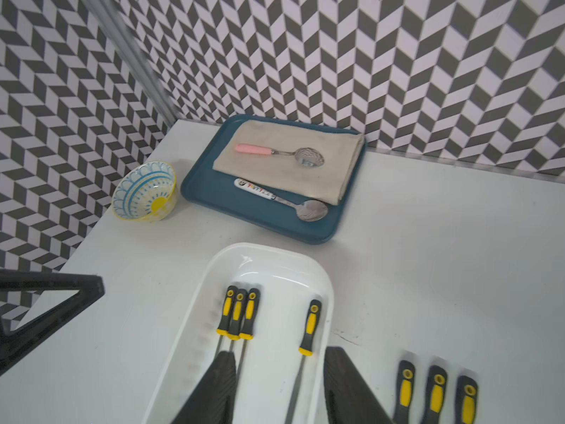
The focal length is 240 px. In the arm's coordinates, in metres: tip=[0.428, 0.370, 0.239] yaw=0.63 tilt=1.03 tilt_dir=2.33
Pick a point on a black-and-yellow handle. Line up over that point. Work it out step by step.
Black-and-yellow handle: pixel (311, 325)
Spot straight below the gripper: (305, 372)
Error right in the image ≈ 0.012 m
Error up in the image ≈ 0.047 m
Image right, in the arm's axes = (cos(yaw), sin(yaw)) = (cos(0.63), sin(0.63)) = (0.808, 0.589)
Image up, in the arm's axes = (-sin(yaw), cos(yaw)) = (-0.589, 0.808)
Move = error right · image right + error up · image up = 0.012 · (0.808, 0.589) + 0.047 · (-0.589, 0.808) = (-0.018, 0.045) m
Goal = tip + move = (0.428, 0.370) + (-0.018, 0.045) = (0.410, 0.415) m
Distance to move = √((-0.018)² + 0.045²) = 0.048 m
Lined up already (within 0.02 m)? 0.048 ≥ 0.02, so no
